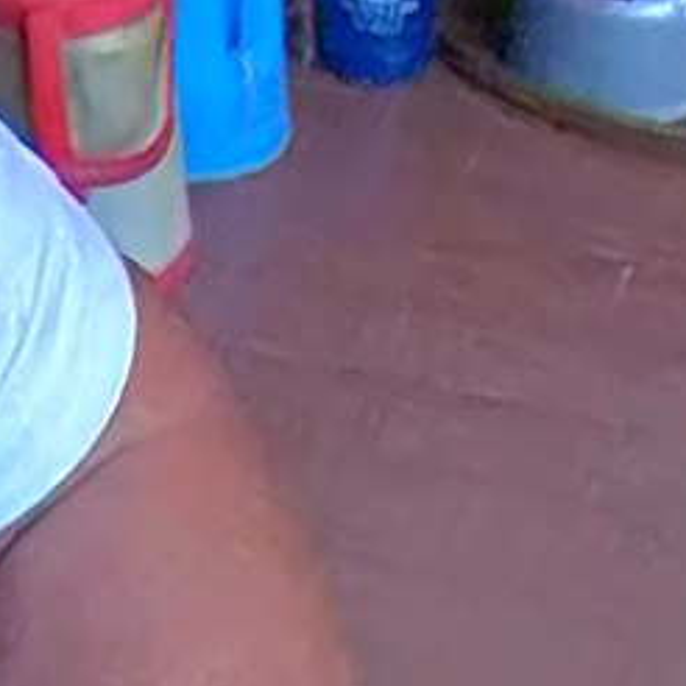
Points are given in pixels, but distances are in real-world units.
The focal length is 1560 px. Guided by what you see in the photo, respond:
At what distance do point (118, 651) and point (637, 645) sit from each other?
921 mm

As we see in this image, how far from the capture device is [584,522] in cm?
120.4

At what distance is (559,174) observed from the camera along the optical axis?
1.42 metres

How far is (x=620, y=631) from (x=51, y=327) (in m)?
0.94

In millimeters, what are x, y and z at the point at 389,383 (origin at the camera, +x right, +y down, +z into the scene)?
(39, 34, 1323)

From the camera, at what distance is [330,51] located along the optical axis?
141.2 cm

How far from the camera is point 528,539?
1230 mm

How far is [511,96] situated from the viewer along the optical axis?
143.3 cm

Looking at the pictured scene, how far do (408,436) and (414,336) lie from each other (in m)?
0.08

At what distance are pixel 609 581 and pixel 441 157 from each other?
1.432 ft

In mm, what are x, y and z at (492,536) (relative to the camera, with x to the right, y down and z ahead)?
(118, 154, 1241)

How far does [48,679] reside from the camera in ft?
0.93

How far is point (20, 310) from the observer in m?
0.29

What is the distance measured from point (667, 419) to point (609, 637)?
170 millimetres

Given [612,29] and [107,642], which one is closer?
[107,642]

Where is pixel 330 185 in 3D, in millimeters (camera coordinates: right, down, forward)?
(-12, -147, 1457)

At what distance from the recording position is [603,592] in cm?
118.7

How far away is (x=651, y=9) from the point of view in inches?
50.54

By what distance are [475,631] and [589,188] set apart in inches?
16.43
